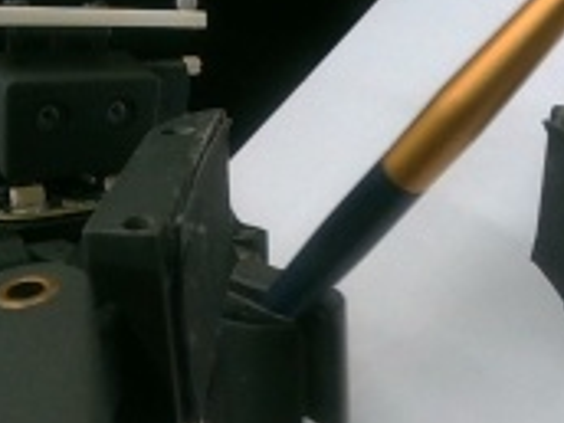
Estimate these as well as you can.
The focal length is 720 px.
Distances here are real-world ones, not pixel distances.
Input: Distance from the point at (336, 309) to the point at (365, 162)? Tell me briefly.
Output: approx 28.0 cm
Input: does the camera sit more than 16 cm from the point at (162, 290)
Output: no
Input: Which is closer to where the photo was taken from, the point at (385, 378) or the point at (339, 136)? Tell me briefly.
Output: That would be the point at (385, 378).
Input: For this image, determine the depth of the point at (336, 309). Tell me briefly.
Output: The point at (336, 309) sits about 12.0 cm away.
